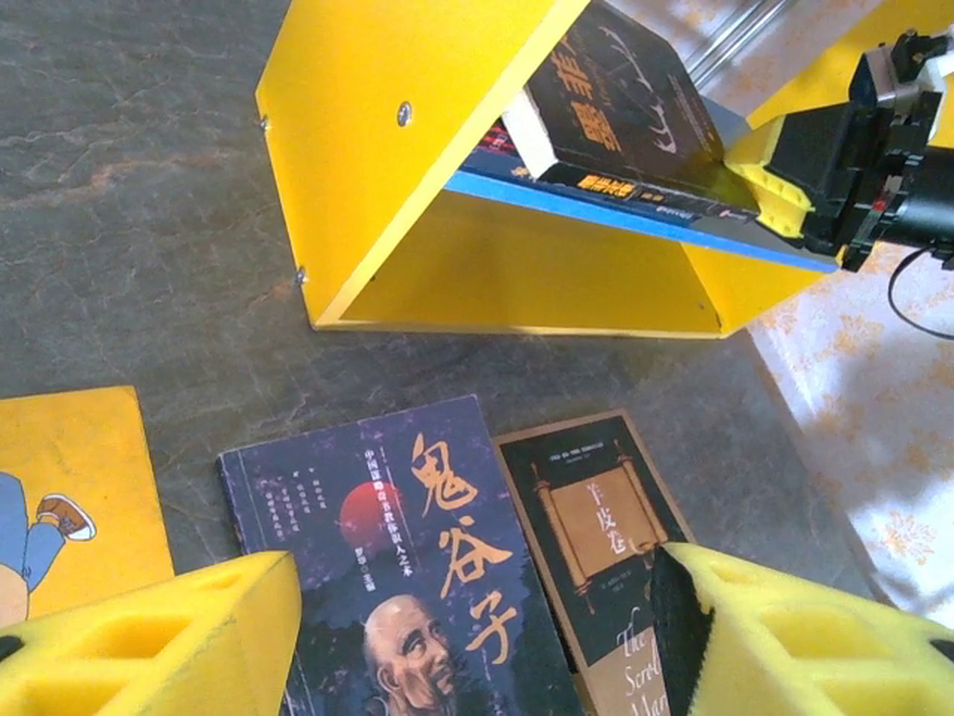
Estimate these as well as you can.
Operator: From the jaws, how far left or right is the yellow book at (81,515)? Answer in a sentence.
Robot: The lateral move that lines the hand up with the yellow book at (81,515) is 157 mm left.
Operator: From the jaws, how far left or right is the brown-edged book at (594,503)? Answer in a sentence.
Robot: The lateral move that lines the hand up with the brown-edged book at (594,503) is 80 mm right.
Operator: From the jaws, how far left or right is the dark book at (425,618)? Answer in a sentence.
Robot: The lateral move that lines the hand up with the dark book at (425,618) is 25 mm left.
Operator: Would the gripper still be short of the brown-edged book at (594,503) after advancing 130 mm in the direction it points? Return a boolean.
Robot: True
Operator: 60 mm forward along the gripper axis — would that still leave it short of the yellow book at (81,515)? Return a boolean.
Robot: True
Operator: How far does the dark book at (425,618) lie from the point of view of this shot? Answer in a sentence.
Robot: The dark book at (425,618) is at a depth of 293 mm.
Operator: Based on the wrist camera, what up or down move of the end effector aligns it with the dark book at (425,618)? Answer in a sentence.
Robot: The up/down offset of the dark book at (425,618) from the tool axis, in the gripper's frame, is 172 mm down.
